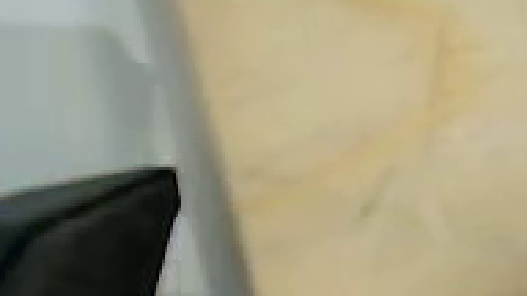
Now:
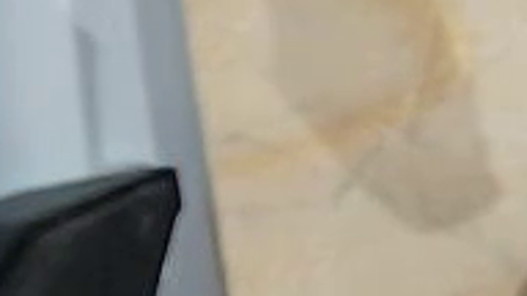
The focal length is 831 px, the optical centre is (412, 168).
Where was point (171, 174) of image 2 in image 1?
on the gripper
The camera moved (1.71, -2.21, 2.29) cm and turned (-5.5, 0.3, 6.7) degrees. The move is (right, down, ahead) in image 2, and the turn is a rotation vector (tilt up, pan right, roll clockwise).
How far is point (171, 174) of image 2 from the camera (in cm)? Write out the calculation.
Match in image 1: it moves with the camera, so can't triangulate
Estimated depth ~ 9.6 cm
